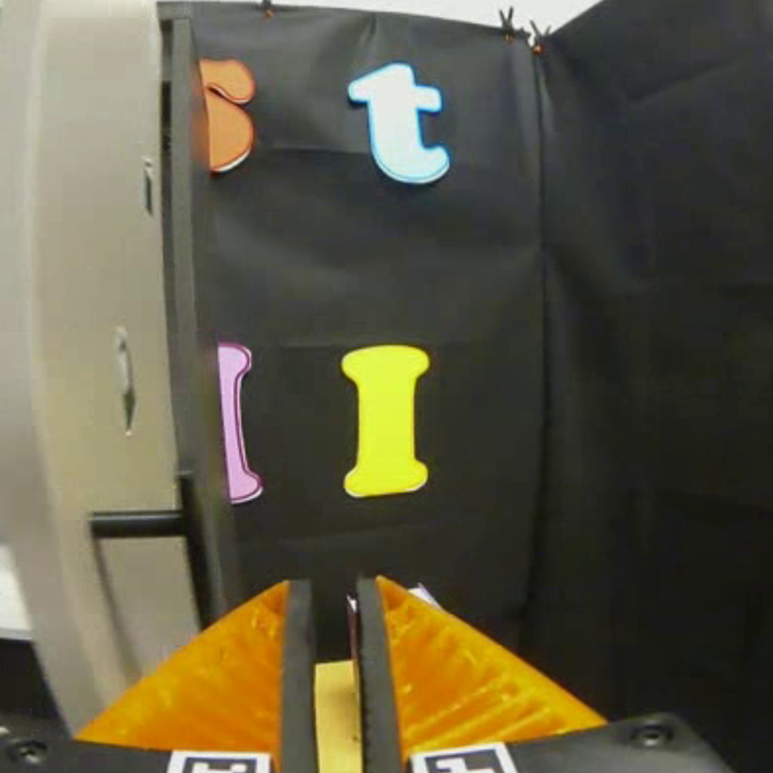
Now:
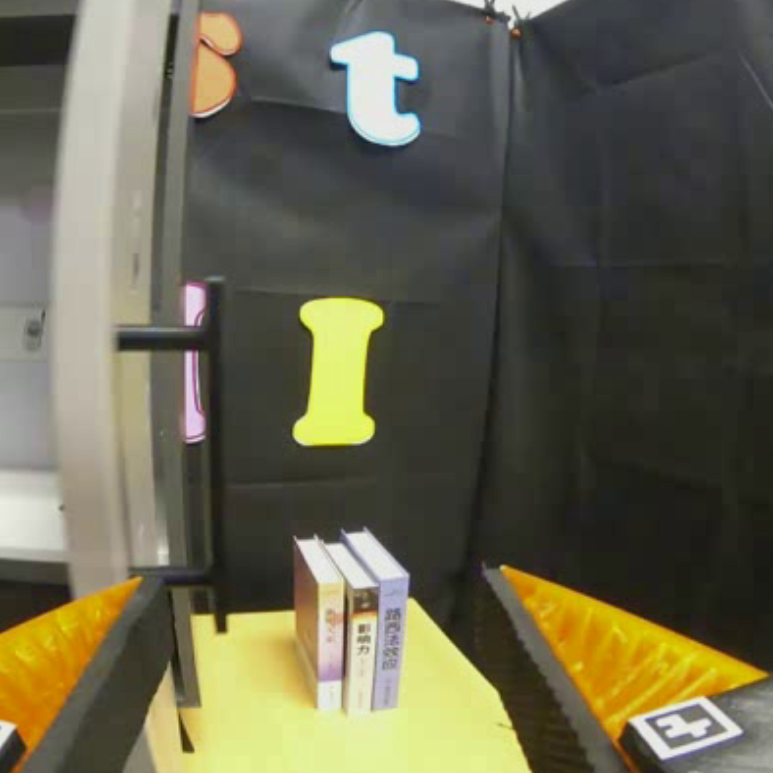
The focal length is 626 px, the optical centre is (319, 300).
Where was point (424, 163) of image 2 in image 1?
[457, 198]
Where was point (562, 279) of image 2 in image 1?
[609, 307]
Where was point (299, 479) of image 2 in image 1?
[352, 530]
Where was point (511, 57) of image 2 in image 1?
[535, 77]
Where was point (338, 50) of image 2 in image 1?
[356, 86]
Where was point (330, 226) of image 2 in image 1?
[365, 273]
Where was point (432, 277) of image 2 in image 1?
[476, 316]
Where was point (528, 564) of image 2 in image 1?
[594, 599]
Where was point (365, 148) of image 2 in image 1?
[394, 188]
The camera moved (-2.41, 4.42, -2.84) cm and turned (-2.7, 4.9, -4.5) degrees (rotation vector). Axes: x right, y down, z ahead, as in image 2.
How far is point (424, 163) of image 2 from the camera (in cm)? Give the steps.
Match in image 1: (457, 198)
Lens distortion: too large to triangulate
Estimated depth ≈ 115.9 cm
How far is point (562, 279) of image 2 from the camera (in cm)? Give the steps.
Match in image 1: (609, 307)
Lens distortion: too large to triangulate
Estimated depth ≈ 106.1 cm
